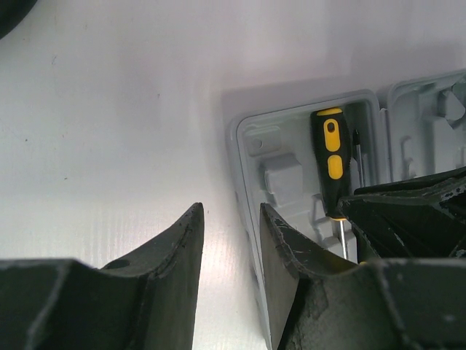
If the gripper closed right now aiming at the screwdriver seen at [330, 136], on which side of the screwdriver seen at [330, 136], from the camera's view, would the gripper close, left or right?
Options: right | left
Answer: left
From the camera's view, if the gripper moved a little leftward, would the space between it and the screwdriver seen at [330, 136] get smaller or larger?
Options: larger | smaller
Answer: larger
